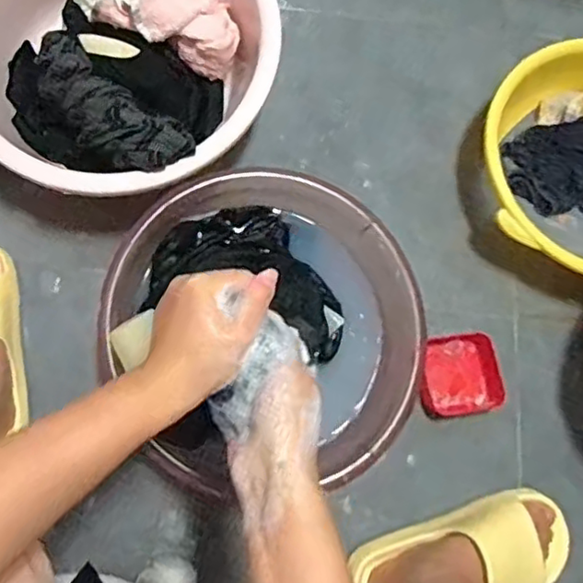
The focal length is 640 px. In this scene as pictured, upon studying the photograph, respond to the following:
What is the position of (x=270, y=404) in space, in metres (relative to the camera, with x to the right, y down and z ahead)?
(-0.015, 0.070, 0.430)

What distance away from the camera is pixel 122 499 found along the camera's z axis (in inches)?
29.66

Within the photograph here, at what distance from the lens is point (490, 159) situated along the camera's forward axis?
2.506 ft

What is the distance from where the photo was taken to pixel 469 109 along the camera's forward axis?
85.2 centimetres

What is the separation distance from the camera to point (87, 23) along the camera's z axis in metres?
0.75

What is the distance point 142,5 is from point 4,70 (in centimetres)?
21.0

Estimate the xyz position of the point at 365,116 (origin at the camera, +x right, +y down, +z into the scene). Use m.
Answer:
(0.099, -0.236, 0.854)

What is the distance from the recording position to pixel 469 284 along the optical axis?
0.84 metres

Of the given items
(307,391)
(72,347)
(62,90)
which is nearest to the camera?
(307,391)

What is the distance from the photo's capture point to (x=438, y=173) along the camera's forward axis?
0.85 meters

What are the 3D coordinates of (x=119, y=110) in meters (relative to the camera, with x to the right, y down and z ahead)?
(-0.190, -0.201, 0.671)

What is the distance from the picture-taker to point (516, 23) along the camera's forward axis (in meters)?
0.86

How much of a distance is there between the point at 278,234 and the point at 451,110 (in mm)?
303

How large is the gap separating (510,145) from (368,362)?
0.36m

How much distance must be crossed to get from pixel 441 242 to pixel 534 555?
1.129 ft

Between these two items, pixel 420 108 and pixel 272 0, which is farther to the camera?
pixel 420 108

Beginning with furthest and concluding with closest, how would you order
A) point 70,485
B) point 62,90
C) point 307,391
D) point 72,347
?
point 72,347, point 62,90, point 307,391, point 70,485

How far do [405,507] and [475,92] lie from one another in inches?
20.40

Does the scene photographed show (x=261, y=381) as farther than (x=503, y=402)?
No

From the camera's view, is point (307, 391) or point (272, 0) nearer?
point (307, 391)

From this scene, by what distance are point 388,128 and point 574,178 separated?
0.23 m

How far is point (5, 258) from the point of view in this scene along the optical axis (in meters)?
0.75

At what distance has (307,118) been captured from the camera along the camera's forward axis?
844 millimetres
